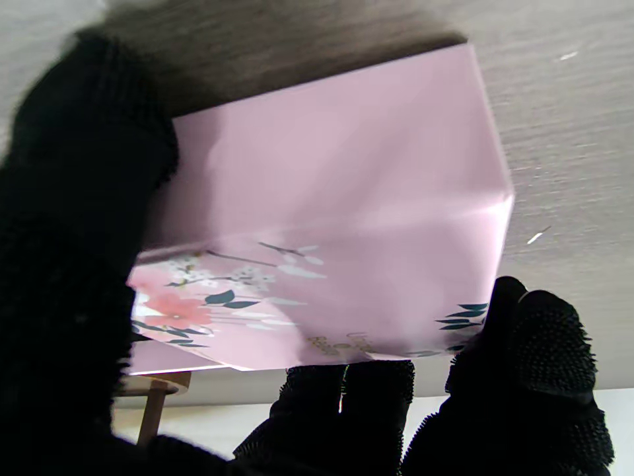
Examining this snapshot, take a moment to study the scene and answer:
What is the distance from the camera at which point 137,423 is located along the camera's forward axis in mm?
520

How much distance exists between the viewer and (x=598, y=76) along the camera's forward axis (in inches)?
2.35

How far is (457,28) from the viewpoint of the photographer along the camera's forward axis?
5.7 cm

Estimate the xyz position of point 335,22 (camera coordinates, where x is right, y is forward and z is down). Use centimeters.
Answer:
(0.3, 5.8, -3.4)

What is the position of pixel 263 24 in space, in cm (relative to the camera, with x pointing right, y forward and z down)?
(-0.8, 5.9, -3.3)

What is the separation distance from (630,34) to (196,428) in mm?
577

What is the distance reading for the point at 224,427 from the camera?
1.630 feet

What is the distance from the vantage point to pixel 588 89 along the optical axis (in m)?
0.062

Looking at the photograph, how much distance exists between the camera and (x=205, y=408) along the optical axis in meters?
0.517

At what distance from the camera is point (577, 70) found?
59 mm

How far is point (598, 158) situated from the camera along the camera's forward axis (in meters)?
0.079

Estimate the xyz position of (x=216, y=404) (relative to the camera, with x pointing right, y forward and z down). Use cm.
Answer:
(-14.1, 51.4, 23.5)

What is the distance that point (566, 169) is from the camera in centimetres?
8.3
